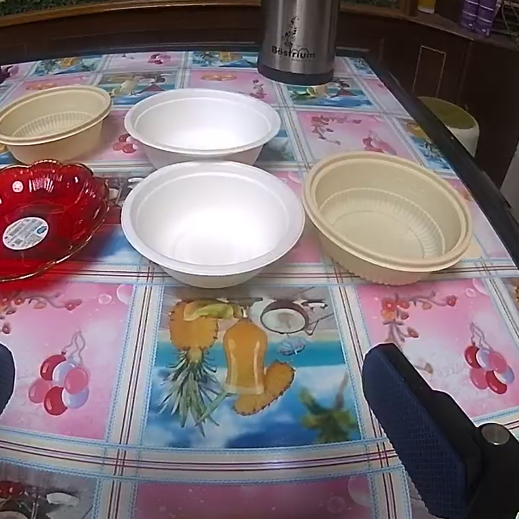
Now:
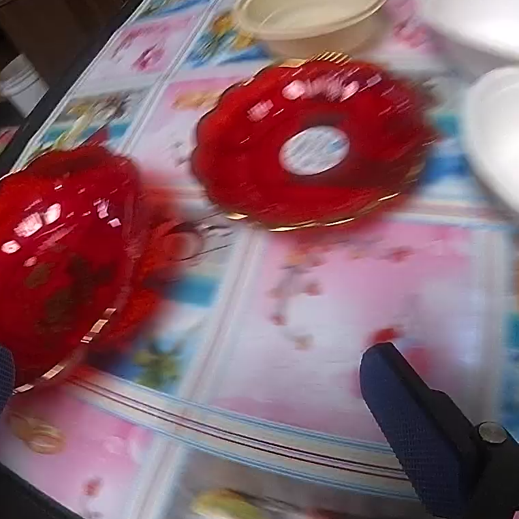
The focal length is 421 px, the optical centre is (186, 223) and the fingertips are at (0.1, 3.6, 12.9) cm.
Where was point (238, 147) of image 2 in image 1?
out of view
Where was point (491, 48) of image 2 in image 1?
[176, 148]
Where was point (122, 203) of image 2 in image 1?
out of view
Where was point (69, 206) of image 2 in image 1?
out of view
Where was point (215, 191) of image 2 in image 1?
out of view
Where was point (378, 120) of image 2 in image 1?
[73, 209]
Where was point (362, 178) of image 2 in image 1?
[53, 252]
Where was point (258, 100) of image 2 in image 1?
out of view
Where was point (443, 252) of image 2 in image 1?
[109, 301]
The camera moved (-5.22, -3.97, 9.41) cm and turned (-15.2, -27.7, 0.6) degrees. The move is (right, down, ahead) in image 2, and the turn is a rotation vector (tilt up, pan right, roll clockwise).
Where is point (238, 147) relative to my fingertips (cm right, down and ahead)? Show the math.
Match in image 1: out of view, so can't triangulate
Depth by eye ≈ 29.9 cm
Right of the camera = (x - centre x) · depth / focal length = (238 - 186) · 29.9 / 421 = 3.7 cm
Down from the camera = (y - centre y) · depth / focal length = (147 - 223) · 29.9 / 421 = -5.4 cm
From the fingertips = (right, down, depth) - fingertips = (3.7, -5.4, 29.9) - (0.1, 3.6, 12.9) = (3.6, -9.0, 17.0) cm
If I closed now, would that point be between the fingertips? no
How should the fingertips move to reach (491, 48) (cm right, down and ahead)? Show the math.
Match in image 1: (176, 148)
Lens distortion: too large to triangulate
Depth by eye ≈ 19.8 cm
Right of the camera ≈ 19.4 cm
Down from the camera ≈ -11.2 cm
From the fingertips = (right, down, depth) - fingertips = (19.4, -11.2, 19.8) - (0.1, 3.6, 12.9) = (19.3, -14.8, 6.9) cm
If I closed now, would that point be between the fingertips? no
